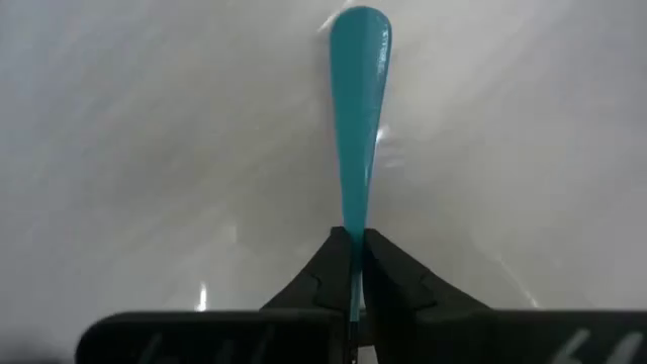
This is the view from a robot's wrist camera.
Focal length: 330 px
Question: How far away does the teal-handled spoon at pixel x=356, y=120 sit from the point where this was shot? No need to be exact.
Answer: Roughly 98 mm.

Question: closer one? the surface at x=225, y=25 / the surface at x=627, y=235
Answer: The surface at x=225, y=25.

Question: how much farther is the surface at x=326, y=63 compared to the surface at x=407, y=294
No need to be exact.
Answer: Roughly 40 mm.

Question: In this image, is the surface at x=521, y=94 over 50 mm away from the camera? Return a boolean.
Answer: True

